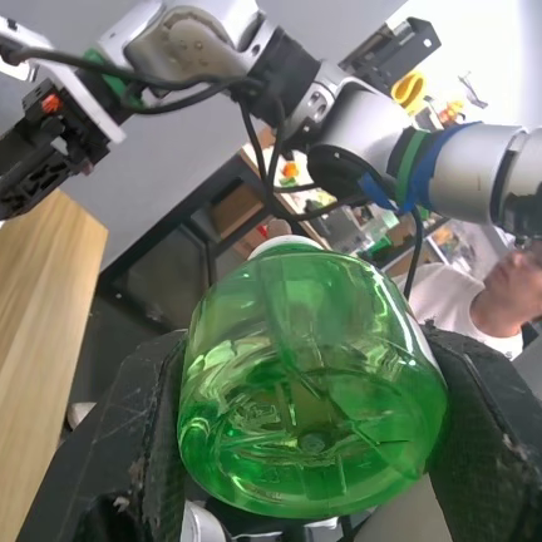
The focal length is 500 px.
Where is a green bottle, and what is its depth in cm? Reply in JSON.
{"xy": [305, 383], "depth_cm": 7.1}
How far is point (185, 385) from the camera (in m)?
0.076
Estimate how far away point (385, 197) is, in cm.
34.5
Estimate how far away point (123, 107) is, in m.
0.325
